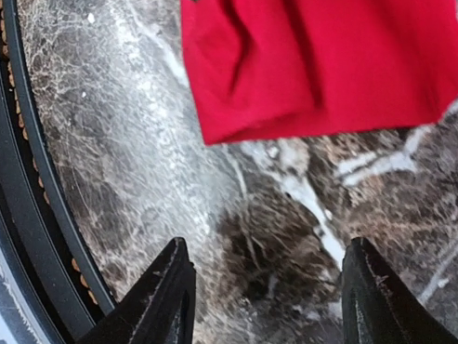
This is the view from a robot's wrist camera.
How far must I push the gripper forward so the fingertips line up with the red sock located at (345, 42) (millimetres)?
The red sock located at (345, 42): 62 millimetres.
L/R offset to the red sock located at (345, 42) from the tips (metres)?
Best guess: 0.027 metres to the right.
